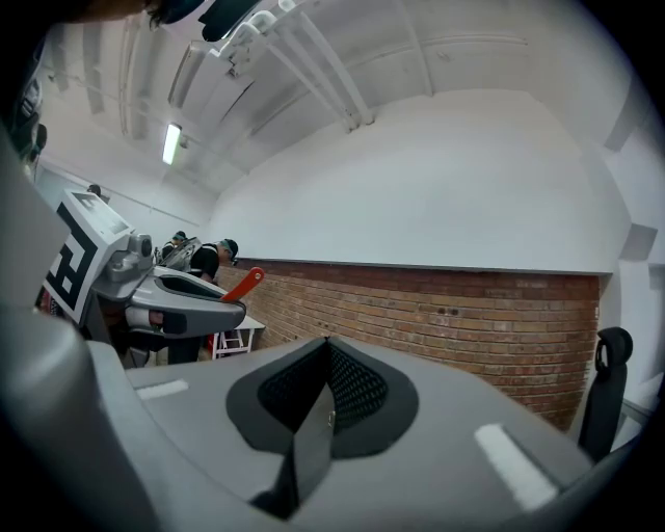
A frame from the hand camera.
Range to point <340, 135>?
About 129 centimetres

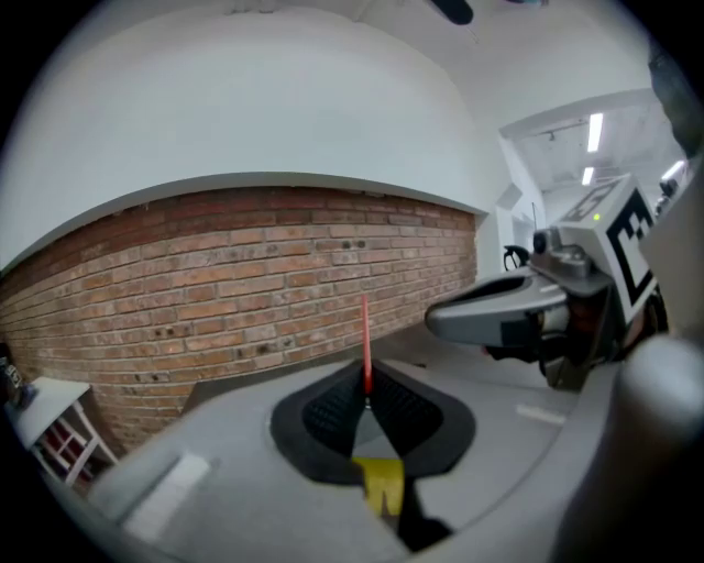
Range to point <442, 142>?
About 70 centimetres

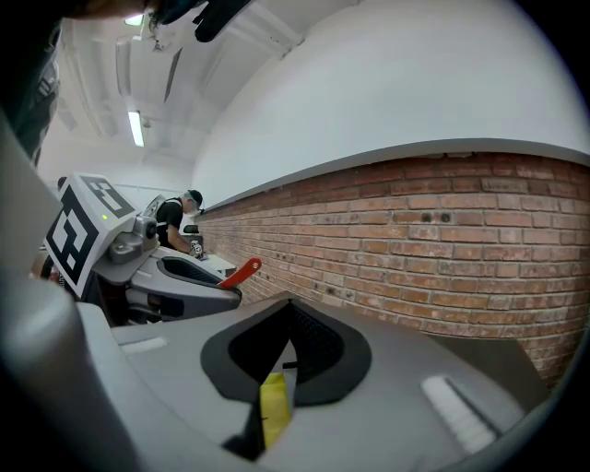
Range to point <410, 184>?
About 41 centimetres

